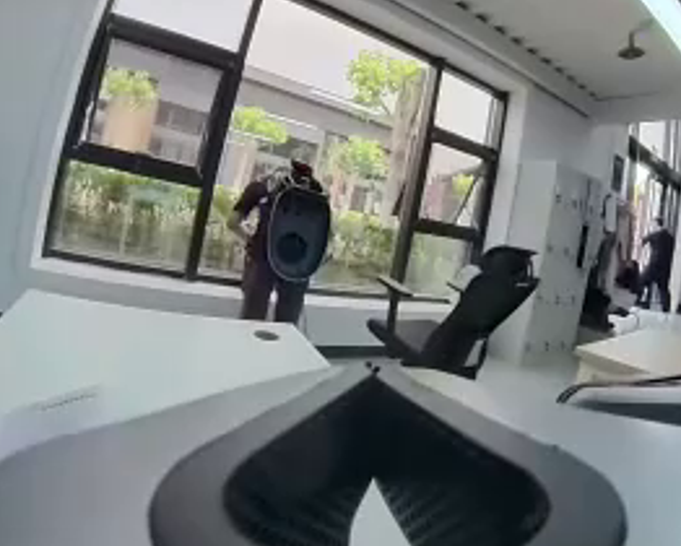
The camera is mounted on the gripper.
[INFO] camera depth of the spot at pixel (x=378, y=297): 333 centimeters.
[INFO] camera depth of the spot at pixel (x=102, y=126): 215 centimeters.
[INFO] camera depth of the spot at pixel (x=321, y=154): 283 centimeters.
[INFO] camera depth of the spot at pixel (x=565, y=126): 355 centimeters.
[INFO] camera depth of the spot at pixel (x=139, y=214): 239 centimeters.
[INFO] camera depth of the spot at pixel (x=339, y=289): 318 centimeters.
